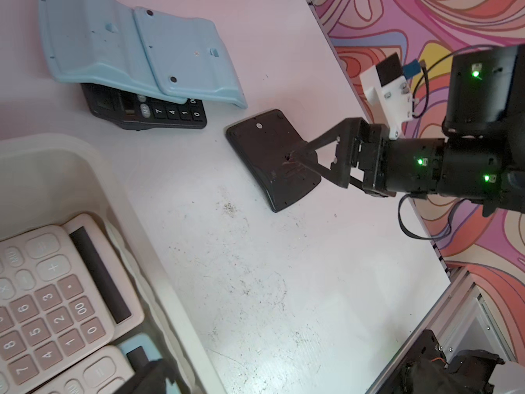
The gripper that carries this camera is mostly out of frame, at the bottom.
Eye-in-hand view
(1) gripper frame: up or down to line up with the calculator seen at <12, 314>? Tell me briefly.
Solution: Move down.
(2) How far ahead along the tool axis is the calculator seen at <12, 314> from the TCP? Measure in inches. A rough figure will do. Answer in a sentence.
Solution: Along the gripper's pointing direction, the calculator seen at <12, 314> lies ahead of the fingertips by 4in.
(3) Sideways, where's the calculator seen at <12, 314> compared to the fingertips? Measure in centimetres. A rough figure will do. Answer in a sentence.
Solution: For the fingers to line up with the calculator seen at <12, 314>, the hand should shift 23cm left.
